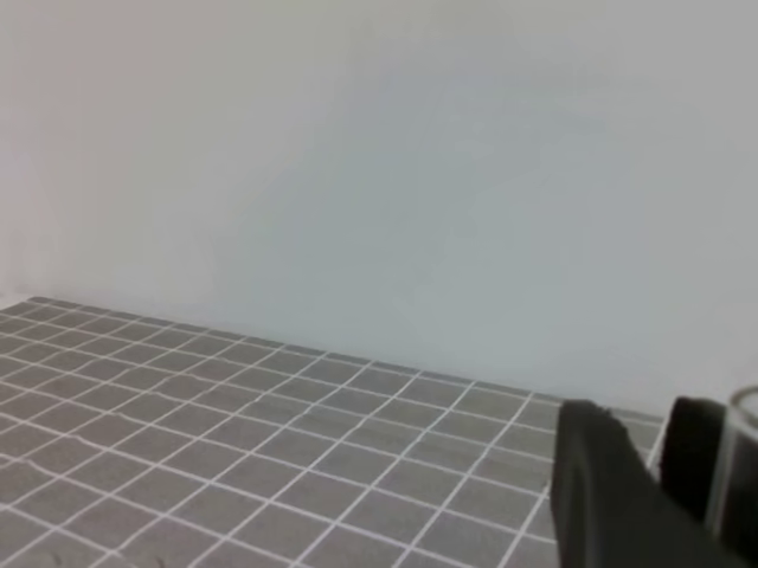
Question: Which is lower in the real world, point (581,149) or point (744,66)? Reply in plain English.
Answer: The one that's lower is point (581,149).

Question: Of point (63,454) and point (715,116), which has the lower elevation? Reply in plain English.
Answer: The one that's lower is point (63,454).

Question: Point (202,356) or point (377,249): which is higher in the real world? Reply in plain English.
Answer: Of point (202,356) and point (377,249), point (377,249) is higher.

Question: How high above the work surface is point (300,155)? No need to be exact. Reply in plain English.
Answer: Measured up from the work surface, point (300,155) is at 7 inches.

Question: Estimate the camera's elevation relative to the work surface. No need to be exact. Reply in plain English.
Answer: The camera is 10 inches above the work surface.

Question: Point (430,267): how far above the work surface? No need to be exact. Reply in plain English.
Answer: Point (430,267) is 4 inches above the work surface.

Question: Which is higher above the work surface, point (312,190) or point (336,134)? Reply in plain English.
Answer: The one that's higher is point (336,134).

